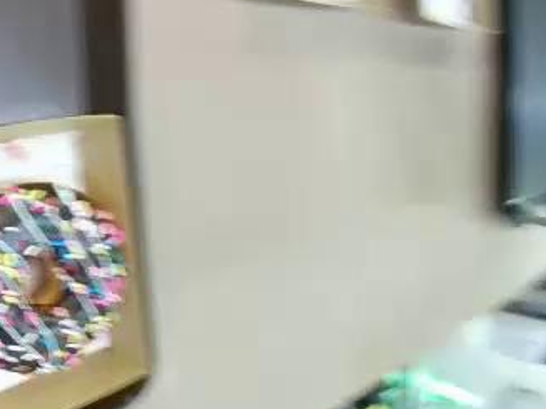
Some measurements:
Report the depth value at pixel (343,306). The camera is 50.3 centimetres from pixel (343,306).
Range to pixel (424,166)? Roughly 56.6 centimetres from the viewpoint.
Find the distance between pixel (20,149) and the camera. Roughly 27.5 centimetres from the viewpoint.
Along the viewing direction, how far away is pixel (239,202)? About 40.7 centimetres.
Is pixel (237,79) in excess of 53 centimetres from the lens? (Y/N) N
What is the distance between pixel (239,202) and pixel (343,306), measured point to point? It comes to 15.3 centimetres.
